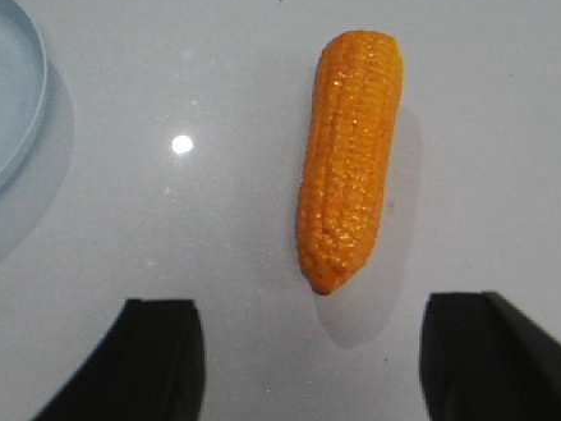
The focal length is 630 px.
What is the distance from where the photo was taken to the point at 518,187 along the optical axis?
0.31 meters

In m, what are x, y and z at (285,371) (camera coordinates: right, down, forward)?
(0.002, 0.071, 0.284)

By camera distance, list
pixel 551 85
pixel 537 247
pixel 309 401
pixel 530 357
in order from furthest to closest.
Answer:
pixel 551 85 > pixel 537 247 > pixel 309 401 > pixel 530 357

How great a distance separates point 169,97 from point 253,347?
0.15 meters

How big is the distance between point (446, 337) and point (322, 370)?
18.9 cm

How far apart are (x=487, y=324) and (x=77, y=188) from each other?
0.877 ft

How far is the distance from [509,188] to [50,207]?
0.23 meters

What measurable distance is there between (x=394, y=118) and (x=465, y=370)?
0.717ft

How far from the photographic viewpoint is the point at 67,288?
1.007 feet

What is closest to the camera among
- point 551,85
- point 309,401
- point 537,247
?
point 309,401

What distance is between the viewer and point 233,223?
31.5 cm

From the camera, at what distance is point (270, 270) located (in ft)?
1.00

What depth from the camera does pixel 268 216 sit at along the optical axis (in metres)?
0.32

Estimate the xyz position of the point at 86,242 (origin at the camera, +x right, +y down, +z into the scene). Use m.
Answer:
(-0.096, 0.016, 0.316)

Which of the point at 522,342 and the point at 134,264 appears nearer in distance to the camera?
the point at 522,342

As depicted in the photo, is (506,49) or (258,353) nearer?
(258,353)

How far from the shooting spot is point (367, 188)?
27.8 centimetres

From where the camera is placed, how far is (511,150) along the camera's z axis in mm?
321

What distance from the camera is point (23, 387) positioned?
289mm

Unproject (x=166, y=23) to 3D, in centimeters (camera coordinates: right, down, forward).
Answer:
(-6.8, -11.2, 37.3)

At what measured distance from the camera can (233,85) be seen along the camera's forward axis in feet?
1.15

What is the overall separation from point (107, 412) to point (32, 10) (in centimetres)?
35.8

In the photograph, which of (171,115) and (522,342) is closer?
(522,342)
